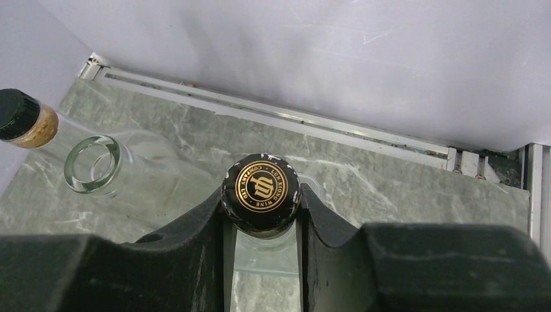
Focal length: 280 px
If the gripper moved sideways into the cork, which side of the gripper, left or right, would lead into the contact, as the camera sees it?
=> left
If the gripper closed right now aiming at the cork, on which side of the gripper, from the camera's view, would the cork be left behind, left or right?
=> left
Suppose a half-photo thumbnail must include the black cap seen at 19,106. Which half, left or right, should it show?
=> left
